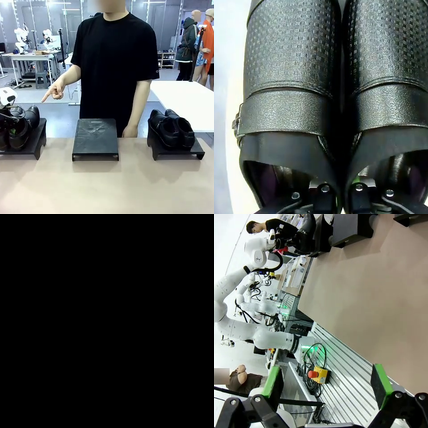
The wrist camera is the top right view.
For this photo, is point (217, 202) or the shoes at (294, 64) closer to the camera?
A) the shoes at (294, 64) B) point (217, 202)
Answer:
A)
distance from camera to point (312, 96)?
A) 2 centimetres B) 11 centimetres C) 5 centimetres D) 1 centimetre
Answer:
B)
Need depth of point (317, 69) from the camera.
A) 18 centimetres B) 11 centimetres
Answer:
B)
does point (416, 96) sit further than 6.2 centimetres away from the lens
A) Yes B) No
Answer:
A)
